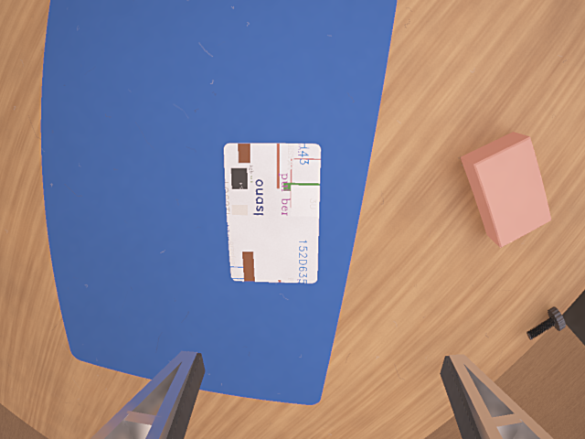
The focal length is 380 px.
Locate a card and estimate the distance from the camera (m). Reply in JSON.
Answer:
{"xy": [272, 211], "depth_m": 0.219}

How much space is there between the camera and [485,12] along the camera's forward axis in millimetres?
172

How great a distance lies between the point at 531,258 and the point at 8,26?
0.394m

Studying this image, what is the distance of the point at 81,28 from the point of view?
0.613 ft

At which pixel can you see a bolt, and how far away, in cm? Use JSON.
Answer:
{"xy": [547, 324], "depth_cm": 22.7}

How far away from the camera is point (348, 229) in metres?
0.221

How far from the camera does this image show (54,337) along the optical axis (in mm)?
269

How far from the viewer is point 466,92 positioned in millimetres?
189

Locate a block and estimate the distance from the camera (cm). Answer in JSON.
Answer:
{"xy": [507, 187], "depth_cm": 18.5}

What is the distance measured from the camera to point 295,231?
223 millimetres

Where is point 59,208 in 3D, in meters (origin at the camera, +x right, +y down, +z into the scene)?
(-0.160, -0.008, 0.227)

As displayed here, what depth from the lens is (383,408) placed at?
0.272 meters

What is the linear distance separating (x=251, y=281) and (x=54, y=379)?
23.6 centimetres

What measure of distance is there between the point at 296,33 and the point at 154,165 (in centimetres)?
11.0

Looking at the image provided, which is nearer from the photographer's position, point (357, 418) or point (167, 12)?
point (167, 12)

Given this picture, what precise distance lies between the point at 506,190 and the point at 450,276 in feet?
0.232

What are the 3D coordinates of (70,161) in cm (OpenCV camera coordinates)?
(-14.4, -3.7, 21.6)

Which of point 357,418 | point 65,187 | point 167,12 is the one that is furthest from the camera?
point 357,418

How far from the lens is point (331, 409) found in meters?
0.274

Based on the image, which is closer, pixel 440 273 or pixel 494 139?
pixel 494 139
